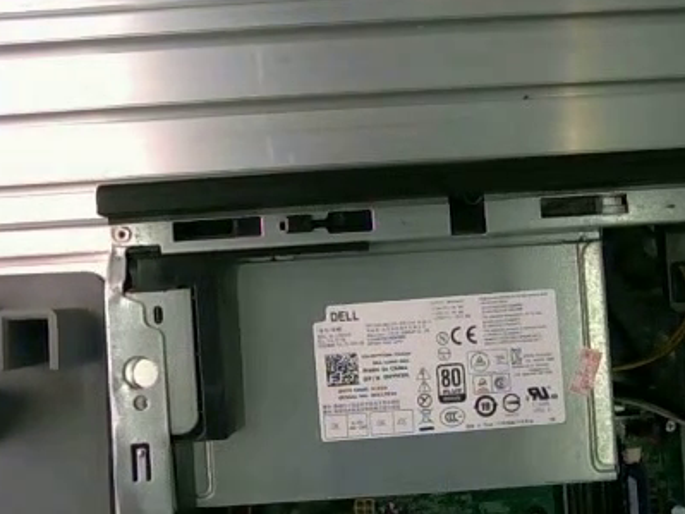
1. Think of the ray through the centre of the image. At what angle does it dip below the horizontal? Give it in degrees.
about 85°
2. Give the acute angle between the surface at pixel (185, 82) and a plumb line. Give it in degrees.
about 90°
